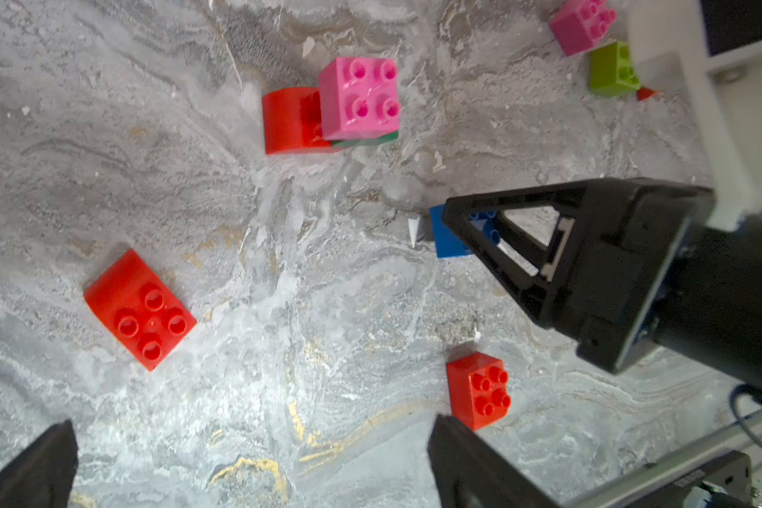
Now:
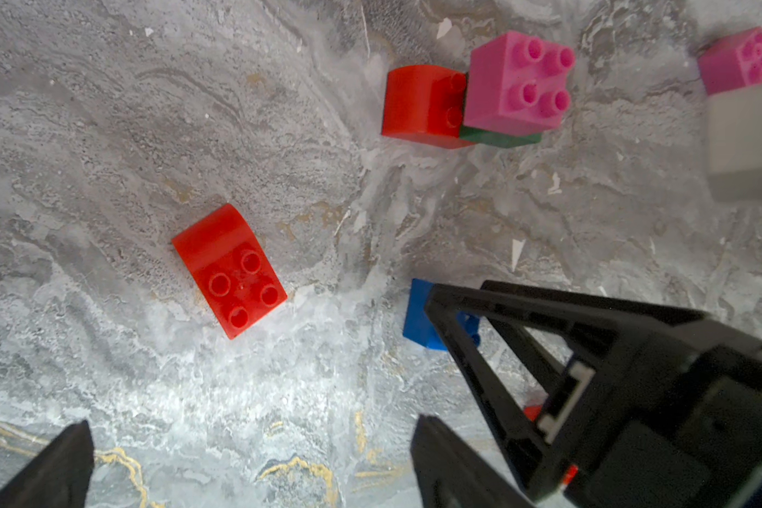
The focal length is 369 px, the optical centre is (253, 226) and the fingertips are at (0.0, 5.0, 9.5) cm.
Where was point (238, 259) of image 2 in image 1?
[143, 299]
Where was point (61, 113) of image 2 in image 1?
out of view
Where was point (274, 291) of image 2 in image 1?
[181, 320]
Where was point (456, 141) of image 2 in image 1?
[332, 148]
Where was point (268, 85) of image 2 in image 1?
[150, 133]
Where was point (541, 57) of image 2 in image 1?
[367, 74]
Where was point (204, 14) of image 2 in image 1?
[76, 83]
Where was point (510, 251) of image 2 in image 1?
[407, 230]
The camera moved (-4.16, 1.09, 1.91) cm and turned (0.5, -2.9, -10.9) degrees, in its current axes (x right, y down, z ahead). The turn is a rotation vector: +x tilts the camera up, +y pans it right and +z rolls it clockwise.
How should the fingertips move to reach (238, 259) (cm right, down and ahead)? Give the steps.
Match in image 1: (143, 299)
Lens distortion: small
Without the rotation = (143, 299) rotated by (-0.5, 2.9, 10.9) degrees = (151, 281)
Disparity in x = 151 - 238 = -87 px
Pixels from centre = 151 - 253 = -102 px
Depth = (focal length * move right - pixels from centre * move ahead) / disparity = (369 * (-4.16) - (-102) * 1.91) / (-87) = (-1535.04 - (-194.82)) / (-87) = -1340.22 / (-87) = 15.4 cm
Right of the camera = (x - centre x) * depth / focal length = (238 - 253) * 15.4 / 369 = -0.6 cm
Down from the camera = (y - centre y) * depth / focal length = (259 - 226) * 15.4 / 369 = 1.4 cm
From the fingertips = (right, down, depth) - fingertips = (-0.6, 1.4, 15.4) - (0.0, 5.0, 9.5) = (-0.6, -3.6, 5.9) cm
Between the fingers? no
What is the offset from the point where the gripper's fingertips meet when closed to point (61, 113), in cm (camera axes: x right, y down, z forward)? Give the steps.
Match in image 1: out of view, so can't triangulate
Depth ~ 15.3 cm
Right of the camera ~ -8.0 cm
Down from the camera ~ -4.4 cm
From the fingertips = (right, down, depth) - fingertips = (-8.0, -4.4, 15.3) - (0.0, 5.0, 9.5) = (-8.0, -9.4, 5.8) cm
Between the fingers? no
